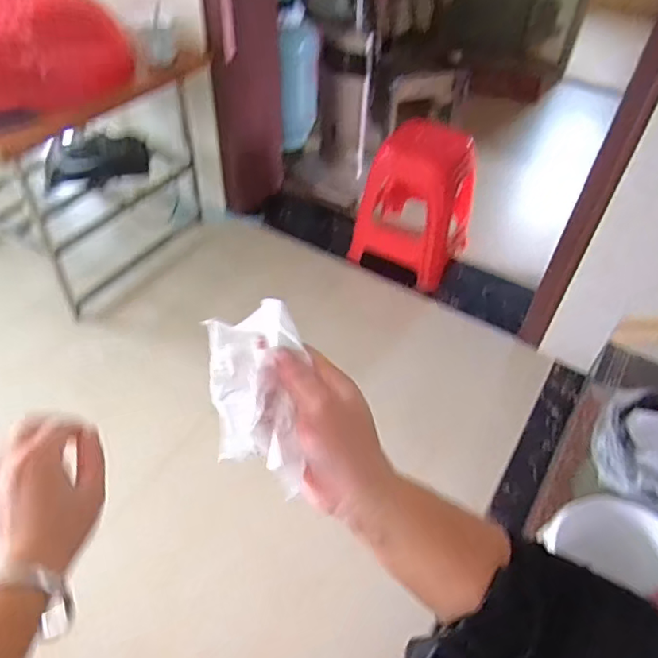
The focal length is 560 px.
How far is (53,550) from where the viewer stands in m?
0.349

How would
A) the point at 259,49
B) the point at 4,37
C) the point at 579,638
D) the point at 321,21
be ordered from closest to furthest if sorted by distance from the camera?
the point at 579,638
the point at 4,37
the point at 259,49
the point at 321,21

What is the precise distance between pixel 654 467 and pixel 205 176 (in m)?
1.870

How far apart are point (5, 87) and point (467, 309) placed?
169.7 centimetres

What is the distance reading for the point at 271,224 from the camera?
2.408 meters

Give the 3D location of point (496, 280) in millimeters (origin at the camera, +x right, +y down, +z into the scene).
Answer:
(598, -172, 1991)

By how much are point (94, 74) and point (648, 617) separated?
7.013 feet

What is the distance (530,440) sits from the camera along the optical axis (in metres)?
1.654

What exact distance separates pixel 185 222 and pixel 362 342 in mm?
889

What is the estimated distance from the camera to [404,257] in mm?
2092

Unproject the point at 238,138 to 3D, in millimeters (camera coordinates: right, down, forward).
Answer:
(-367, -769, 2250)

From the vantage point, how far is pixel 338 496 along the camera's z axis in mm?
337

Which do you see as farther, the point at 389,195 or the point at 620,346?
the point at 389,195

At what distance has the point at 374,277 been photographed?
2.181 meters

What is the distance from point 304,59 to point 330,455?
2.711 m

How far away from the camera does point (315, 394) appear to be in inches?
13.65

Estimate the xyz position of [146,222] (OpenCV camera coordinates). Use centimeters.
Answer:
(-73.7, -43.2, 225.2)

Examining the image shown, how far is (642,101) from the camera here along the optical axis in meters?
1.304

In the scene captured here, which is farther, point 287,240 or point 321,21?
point 321,21

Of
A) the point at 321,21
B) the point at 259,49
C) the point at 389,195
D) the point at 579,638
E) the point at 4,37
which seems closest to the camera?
the point at 579,638

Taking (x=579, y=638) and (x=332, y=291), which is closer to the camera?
(x=579, y=638)

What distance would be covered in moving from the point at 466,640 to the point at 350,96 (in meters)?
2.346

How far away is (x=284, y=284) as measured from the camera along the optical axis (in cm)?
232.3
